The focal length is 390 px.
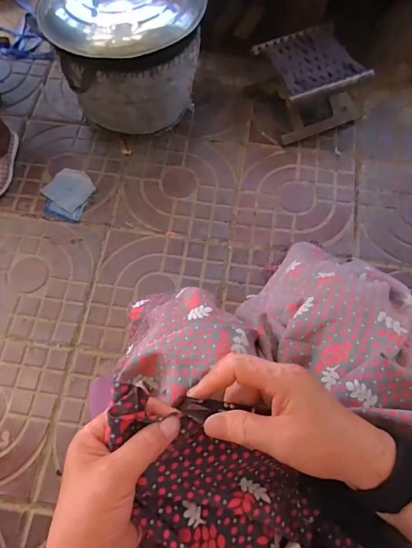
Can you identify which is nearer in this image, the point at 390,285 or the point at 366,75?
the point at 390,285

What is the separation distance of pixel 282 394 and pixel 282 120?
1.041 meters

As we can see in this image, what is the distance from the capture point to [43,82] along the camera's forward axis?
119.1cm

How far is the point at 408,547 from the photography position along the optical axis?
0.309 m

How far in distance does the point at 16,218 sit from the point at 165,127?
46.2cm

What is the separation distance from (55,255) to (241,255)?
0.460 meters

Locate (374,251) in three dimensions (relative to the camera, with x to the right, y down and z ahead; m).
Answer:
(0.437, -0.059, 1.016)

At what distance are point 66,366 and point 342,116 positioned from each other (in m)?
0.998

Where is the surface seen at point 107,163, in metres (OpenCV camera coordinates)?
(-0.272, -0.308, 1.086)

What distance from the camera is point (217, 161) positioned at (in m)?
1.103

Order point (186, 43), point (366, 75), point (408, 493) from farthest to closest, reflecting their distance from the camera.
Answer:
point (366, 75) → point (186, 43) → point (408, 493)

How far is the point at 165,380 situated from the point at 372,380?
185mm

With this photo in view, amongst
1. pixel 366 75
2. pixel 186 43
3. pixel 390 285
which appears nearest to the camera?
pixel 390 285

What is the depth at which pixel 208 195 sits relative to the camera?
1.058 metres

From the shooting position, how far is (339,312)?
398mm

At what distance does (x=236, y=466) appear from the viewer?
1.092 feet

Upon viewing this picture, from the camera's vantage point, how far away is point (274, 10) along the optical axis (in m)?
1.190

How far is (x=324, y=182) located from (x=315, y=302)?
29.21 inches

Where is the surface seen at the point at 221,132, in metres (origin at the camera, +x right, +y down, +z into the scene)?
(0.046, -0.412, 1.138)

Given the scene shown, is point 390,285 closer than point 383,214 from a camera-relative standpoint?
Yes

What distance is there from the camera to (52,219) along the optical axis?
1015 millimetres

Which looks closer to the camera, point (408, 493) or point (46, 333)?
point (408, 493)

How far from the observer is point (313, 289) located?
443 mm
